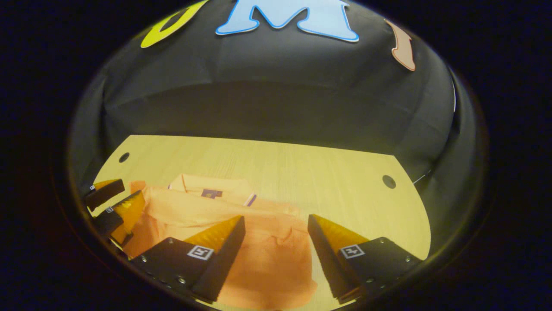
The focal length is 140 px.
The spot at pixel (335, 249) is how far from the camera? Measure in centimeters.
7.0
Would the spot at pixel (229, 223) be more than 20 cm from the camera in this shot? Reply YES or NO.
NO
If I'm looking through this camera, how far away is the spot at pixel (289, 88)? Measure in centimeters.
29.0
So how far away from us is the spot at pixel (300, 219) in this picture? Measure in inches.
8.5
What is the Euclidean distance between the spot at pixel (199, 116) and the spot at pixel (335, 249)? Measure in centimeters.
43.3
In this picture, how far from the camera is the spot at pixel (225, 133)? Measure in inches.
15.1
